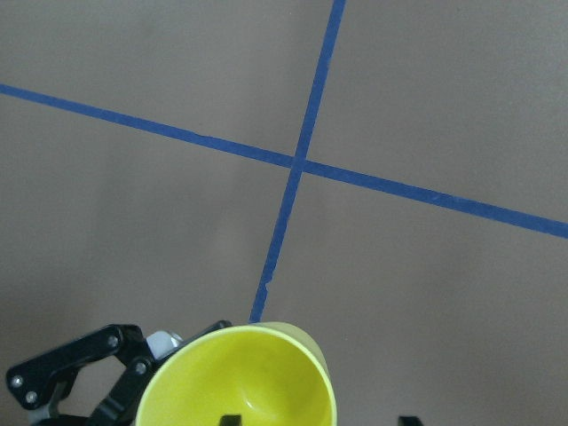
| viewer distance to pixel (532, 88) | 28.3 cm |
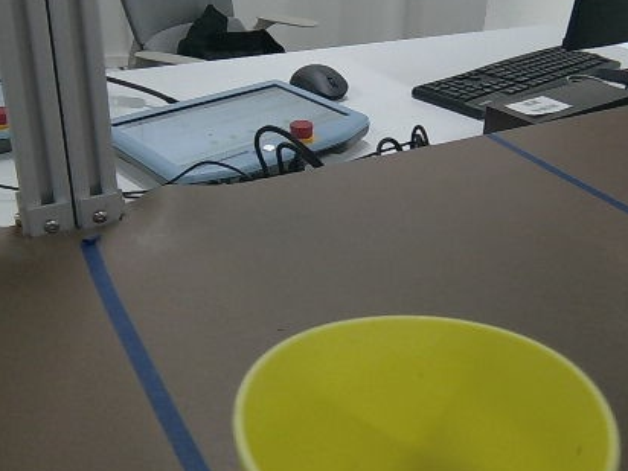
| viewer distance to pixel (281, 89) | 104.0 cm |
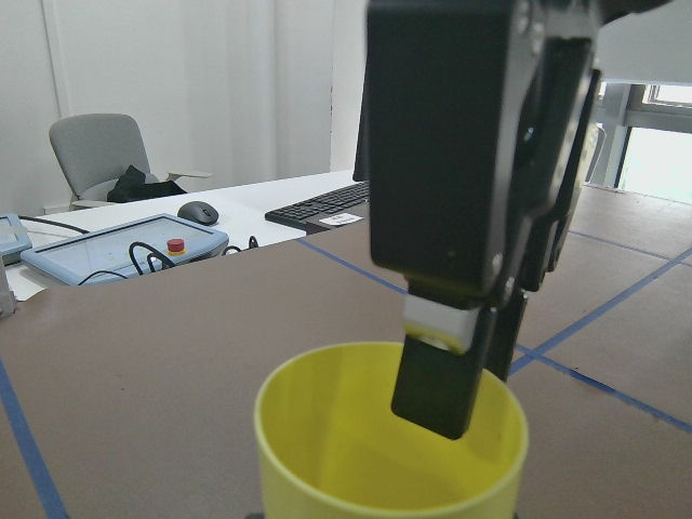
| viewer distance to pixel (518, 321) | 19.0 cm |
